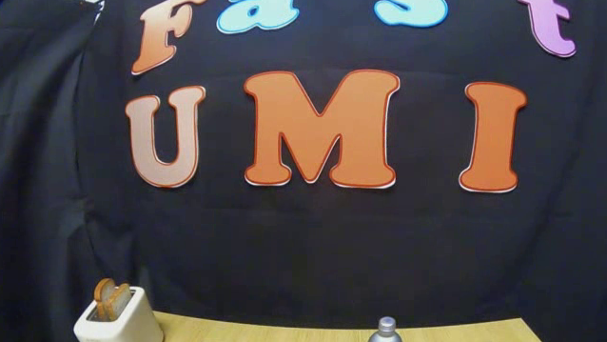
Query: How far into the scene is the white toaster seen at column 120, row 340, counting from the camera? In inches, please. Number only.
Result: 16.7
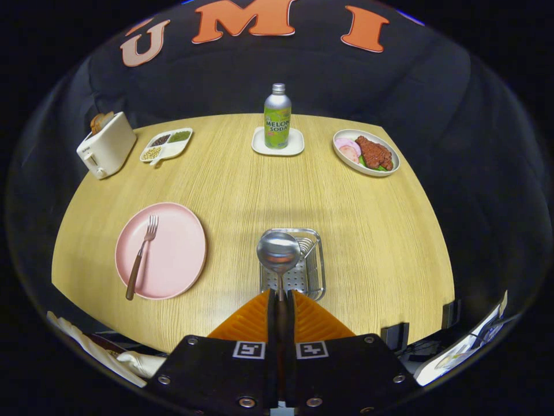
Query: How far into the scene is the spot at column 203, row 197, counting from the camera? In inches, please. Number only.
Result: 15.0
